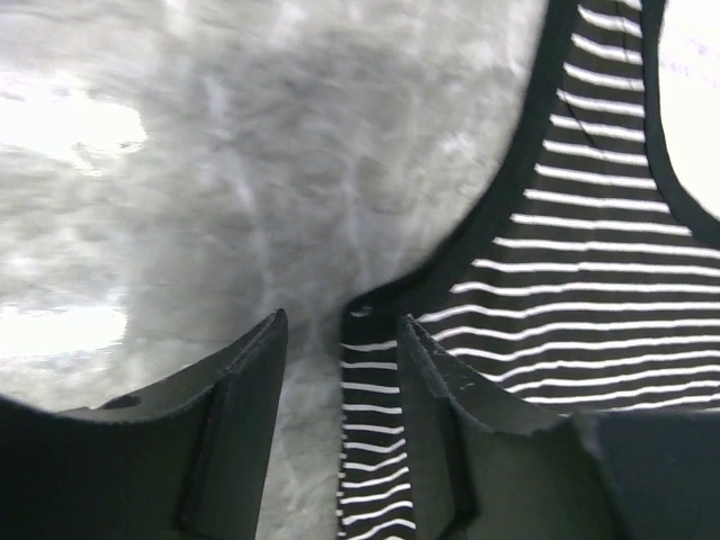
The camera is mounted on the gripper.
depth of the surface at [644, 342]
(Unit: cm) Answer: about 22.1 cm
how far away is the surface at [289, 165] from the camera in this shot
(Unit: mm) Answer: about 140 mm
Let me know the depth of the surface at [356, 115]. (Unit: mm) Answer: about 142 mm
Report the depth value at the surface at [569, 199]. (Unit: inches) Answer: about 7.1 in
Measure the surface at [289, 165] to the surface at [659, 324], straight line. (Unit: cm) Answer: about 20.3 cm
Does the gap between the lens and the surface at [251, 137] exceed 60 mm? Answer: yes
